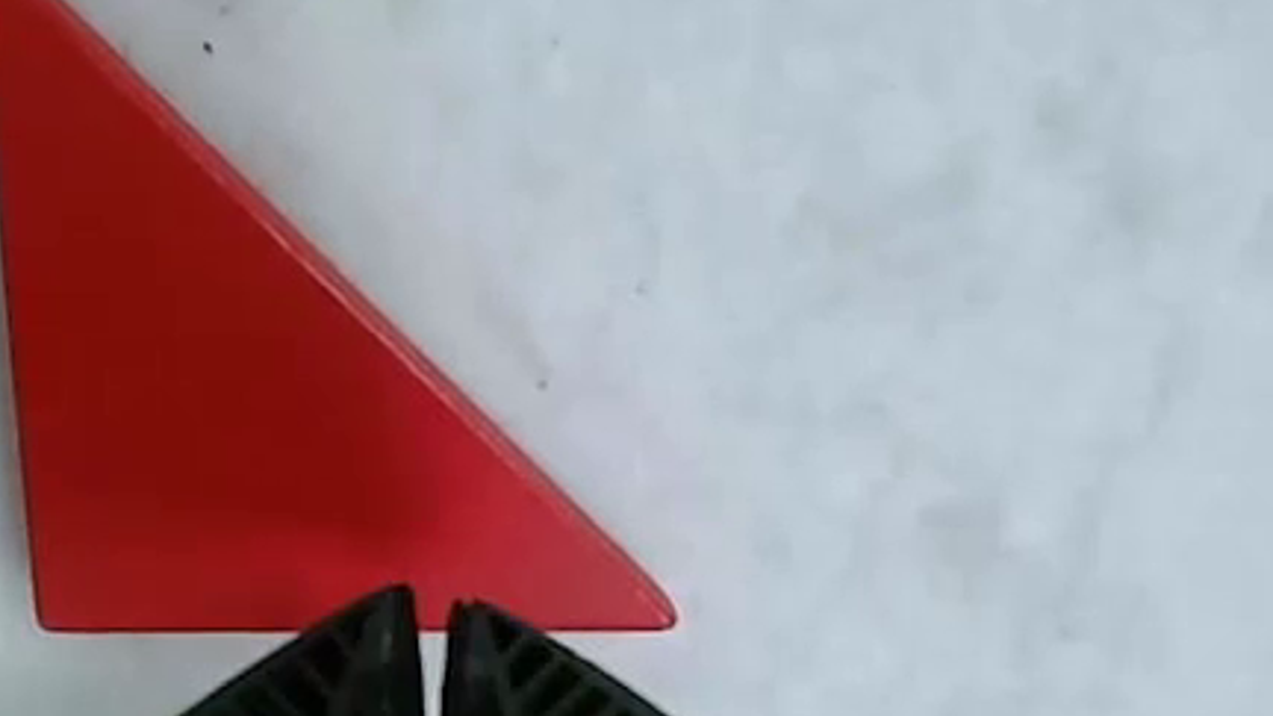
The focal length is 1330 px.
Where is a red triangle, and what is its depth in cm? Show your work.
Pixel: (195, 402)
Opposite edges: (33, 583), (338, 272)
Size in the image = sqrt((338 - 33)^2 + (583 - 272)^2) = 436 px
True size ≈ 4.8 cm
Depth = focal length * true size / size in the image = 1330 * 4.8 / 436 = 14.6 cm
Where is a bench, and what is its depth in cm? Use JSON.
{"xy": [962, 210], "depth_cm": 13.6}
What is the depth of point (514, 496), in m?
0.140
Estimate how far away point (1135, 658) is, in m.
0.148
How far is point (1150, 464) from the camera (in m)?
0.142
